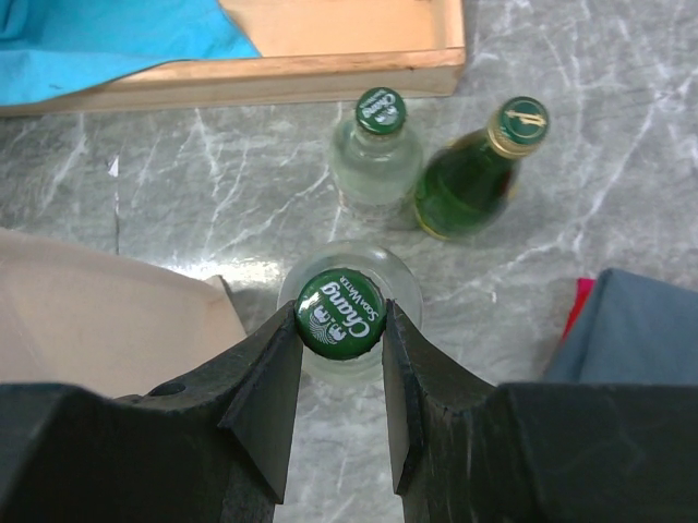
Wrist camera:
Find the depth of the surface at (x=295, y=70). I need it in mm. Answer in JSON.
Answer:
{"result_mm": 352}
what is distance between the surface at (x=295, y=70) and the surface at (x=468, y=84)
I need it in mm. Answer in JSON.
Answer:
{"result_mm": 165}
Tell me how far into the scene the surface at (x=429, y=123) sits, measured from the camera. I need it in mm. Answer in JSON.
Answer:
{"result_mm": 399}
